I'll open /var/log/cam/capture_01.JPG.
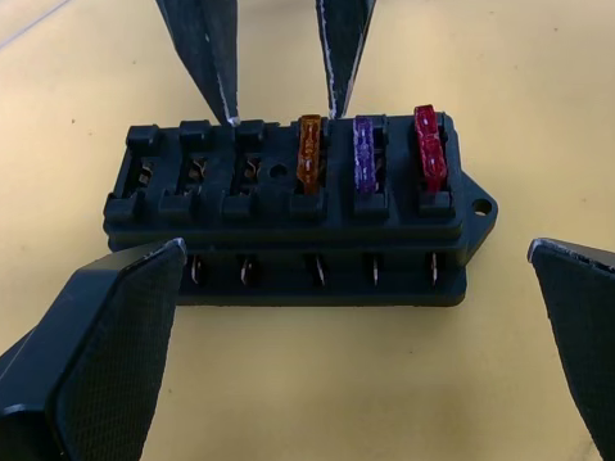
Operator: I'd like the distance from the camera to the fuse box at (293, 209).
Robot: The distance between the camera and the fuse box at (293, 209) comes out to 118 millimeters.
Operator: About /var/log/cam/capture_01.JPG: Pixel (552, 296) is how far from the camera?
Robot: The estimated depth of pixel (552, 296) from the camera is 92 millimeters.
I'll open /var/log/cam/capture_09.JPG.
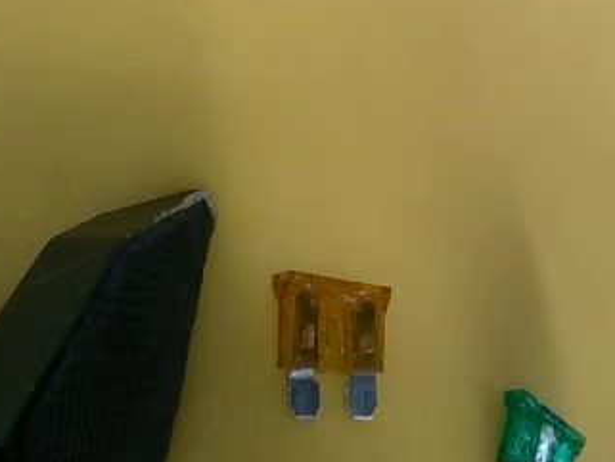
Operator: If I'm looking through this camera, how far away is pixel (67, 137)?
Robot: The estimated depth of pixel (67, 137) from the camera is 94 millimeters.
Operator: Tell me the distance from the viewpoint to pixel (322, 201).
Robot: From the lens, pixel (322, 201) is about 115 millimeters away.
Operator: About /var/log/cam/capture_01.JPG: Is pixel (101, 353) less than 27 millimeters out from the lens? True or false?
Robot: False.
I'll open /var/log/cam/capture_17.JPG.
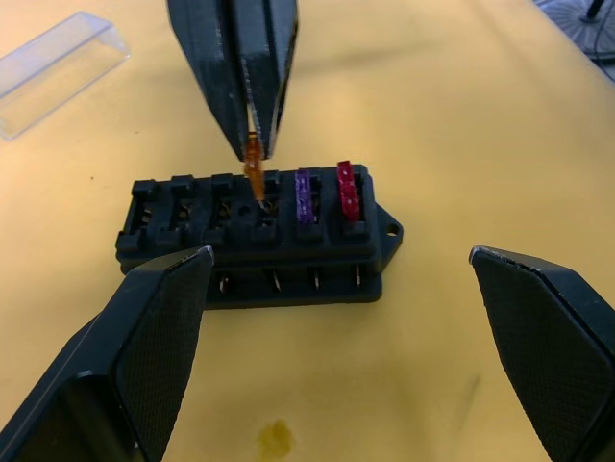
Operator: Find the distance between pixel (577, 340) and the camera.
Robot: The scene depth at pixel (577, 340) is 61 millimeters.
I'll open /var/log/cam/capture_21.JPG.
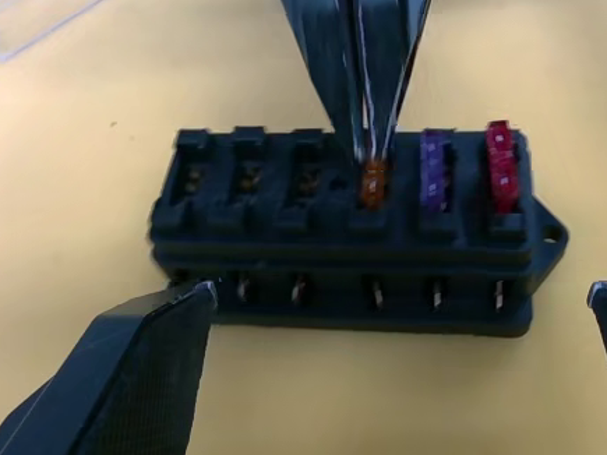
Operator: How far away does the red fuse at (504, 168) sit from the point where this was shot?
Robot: The depth of the red fuse at (504, 168) is 116 millimeters.
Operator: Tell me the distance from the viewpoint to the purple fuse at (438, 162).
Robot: The estimated depth of the purple fuse at (438, 162) from the camera is 124 millimeters.
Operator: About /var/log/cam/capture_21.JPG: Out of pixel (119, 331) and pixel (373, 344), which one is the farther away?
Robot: Of the pair pixel (119, 331) and pixel (373, 344), the one farther out is pixel (373, 344).
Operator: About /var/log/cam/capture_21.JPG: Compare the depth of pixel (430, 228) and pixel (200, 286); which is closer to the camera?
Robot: Of pixel (430, 228) and pixel (200, 286), the one in front from the camera's view is pixel (200, 286).
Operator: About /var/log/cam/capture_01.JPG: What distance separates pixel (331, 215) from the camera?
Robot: In camera coordinates, pixel (331, 215) has a depth of 120 millimeters.
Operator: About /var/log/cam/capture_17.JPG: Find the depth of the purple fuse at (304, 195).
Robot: The picture puts the purple fuse at (304, 195) at a depth of 126 millimeters.
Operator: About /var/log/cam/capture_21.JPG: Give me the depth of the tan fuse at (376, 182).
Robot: In camera coordinates, the tan fuse at (376, 182) has a depth of 121 millimeters.
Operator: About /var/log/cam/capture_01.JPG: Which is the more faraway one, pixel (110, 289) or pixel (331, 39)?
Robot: Seen from the camera, of pixel (110, 289) and pixel (331, 39) the further one is pixel (331, 39).
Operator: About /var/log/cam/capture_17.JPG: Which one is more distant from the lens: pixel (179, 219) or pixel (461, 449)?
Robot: Given pixel (179, 219) and pixel (461, 449), the farther one from the lens is pixel (179, 219).
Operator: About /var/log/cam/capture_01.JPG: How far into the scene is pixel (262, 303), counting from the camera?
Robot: Along the camera's viewing axis, pixel (262, 303) is 138 millimeters out.
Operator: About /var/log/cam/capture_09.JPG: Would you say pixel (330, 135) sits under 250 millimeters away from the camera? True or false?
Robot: True.
